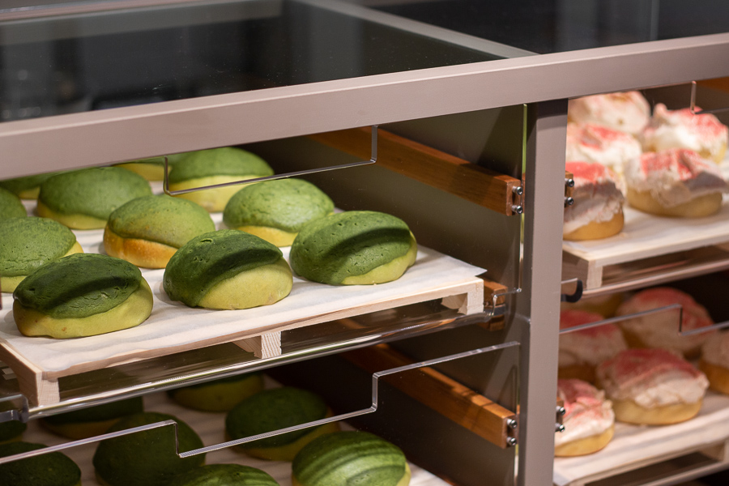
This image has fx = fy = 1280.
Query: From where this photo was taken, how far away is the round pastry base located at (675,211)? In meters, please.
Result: 1.175
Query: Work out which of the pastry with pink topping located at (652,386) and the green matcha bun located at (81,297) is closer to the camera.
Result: green matcha bun
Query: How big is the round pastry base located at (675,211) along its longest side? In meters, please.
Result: 0.085
